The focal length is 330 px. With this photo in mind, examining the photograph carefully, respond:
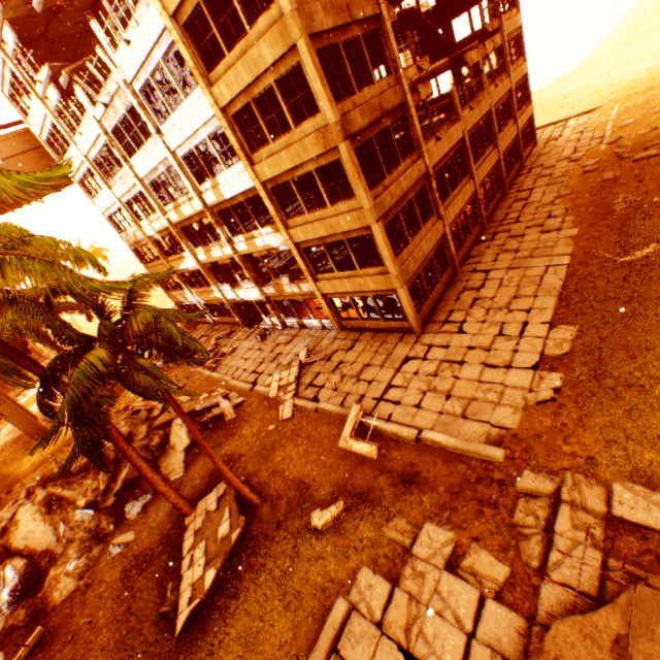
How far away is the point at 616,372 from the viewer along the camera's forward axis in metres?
9.71

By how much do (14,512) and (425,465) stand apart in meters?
18.0

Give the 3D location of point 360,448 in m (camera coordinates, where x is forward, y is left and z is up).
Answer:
(11.78, -1.09, -4.22)

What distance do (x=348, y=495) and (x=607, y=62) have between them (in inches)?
2934

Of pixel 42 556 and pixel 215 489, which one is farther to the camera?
pixel 42 556

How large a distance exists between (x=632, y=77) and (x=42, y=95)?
168 feet

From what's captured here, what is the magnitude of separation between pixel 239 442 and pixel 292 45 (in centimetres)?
1491

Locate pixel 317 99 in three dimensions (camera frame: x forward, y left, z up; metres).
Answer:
(10.84, 0.42, 7.57)

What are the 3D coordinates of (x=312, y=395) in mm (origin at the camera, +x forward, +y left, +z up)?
(15383, 793, -3053)

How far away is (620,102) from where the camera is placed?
27172 millimetres

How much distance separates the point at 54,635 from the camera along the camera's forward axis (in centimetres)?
1114

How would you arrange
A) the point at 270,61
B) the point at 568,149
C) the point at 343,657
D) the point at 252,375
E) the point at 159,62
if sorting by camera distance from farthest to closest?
the point at 568,149
the point at 252,375
the point at 159,62
the point at 270,61
the point at 343,657

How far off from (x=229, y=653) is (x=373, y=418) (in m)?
7.56

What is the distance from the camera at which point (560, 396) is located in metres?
10.0

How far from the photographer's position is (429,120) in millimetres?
15570

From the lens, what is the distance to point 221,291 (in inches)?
950

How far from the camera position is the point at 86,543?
13.4 m

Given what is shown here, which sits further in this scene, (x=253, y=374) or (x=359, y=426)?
(x=253, y=374)

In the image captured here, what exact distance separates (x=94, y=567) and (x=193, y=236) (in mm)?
17636

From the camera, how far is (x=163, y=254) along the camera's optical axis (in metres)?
25.8

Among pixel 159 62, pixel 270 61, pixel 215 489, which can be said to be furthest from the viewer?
pixel 159 62

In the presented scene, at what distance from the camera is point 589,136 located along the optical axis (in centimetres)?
2489
